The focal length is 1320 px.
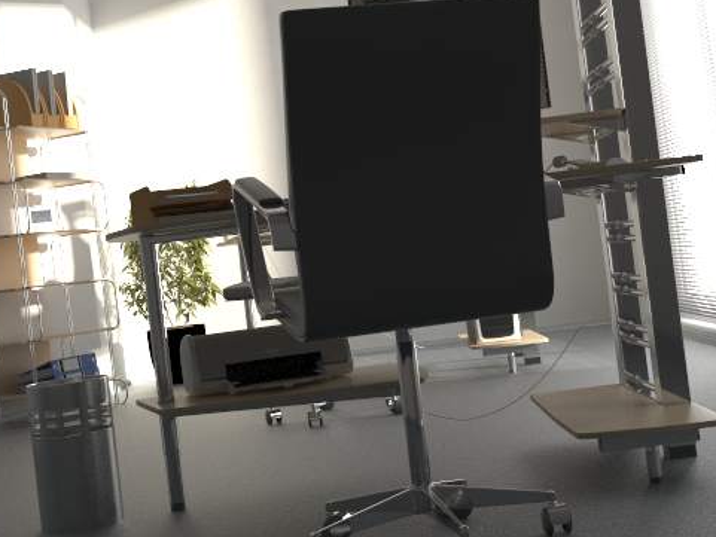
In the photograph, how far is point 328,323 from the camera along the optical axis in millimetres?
2419

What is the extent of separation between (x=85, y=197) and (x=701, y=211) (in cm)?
327

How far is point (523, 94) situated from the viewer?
245cm

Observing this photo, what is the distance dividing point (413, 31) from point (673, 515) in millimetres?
1123

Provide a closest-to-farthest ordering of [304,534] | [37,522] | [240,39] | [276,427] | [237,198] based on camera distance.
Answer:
[237,198]
[304,534]
[37,522]
[276,427]
[240,39]

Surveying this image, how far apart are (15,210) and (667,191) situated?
11.2ft

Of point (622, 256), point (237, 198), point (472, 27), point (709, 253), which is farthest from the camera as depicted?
point (709, 253)

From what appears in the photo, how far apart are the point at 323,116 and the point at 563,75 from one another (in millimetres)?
5808

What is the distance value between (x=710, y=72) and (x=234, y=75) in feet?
9.94

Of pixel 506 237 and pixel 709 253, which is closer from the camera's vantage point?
pixel 506 237

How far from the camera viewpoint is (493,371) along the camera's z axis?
6.00m

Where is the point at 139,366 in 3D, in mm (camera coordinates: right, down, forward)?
(-1309, 585, 7974)

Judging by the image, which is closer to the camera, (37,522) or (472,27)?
(472,27)

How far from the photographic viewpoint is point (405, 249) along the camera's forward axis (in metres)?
2.44

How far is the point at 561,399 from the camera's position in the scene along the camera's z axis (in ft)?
12.0

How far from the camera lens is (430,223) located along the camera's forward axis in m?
2.45

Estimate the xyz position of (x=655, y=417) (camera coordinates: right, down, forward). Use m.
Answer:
(0.70, 0.35, 3.11)

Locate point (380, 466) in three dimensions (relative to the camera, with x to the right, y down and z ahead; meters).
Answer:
(0.06, 0.56, 3.75)

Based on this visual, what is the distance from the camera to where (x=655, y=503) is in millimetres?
2823

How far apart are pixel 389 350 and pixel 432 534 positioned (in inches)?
203

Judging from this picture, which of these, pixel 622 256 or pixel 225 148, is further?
pixel 225 148

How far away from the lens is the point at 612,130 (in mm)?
3360

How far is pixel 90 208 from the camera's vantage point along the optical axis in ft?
23.9
